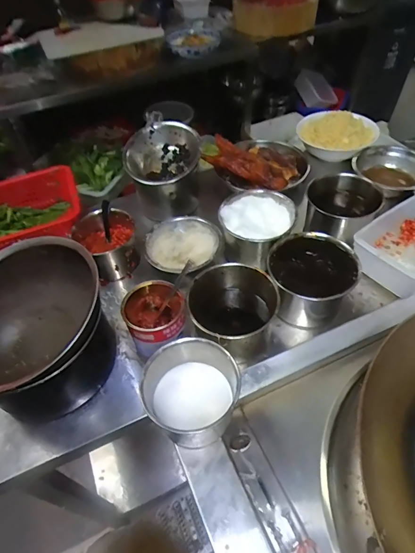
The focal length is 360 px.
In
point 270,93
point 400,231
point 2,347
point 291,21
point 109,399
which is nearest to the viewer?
point 2,347

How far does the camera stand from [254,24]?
1.440 metres

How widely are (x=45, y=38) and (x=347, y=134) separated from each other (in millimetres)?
930

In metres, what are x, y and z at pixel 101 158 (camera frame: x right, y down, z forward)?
(-0.452, -0.500, 1.523)

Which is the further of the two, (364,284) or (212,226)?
(212,226)

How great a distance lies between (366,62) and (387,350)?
184.4 cm

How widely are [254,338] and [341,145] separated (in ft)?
1.883

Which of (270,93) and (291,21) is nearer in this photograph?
(291,21)

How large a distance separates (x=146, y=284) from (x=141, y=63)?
106.8 cm

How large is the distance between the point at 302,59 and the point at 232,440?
196.8 centimetres

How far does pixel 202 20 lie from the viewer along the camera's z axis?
4.584 ft

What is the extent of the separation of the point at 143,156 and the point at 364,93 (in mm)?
1668

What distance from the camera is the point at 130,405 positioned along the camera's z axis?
1.911 feet

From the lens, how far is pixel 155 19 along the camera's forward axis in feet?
4.217

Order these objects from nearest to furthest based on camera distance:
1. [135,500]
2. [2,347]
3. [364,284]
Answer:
[2,347] → [364,284] → [135,500]

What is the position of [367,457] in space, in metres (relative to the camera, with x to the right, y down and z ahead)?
(0.187, 0.212, 0.420)

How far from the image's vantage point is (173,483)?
102.2cm

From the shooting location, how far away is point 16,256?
56.8cm

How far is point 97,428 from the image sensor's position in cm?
56.8

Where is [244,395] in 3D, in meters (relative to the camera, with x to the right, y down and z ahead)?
(0.062, 0.201, 0.603)

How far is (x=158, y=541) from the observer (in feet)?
3.203

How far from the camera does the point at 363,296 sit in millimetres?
695

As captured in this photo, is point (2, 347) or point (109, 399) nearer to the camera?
point (2, 347)
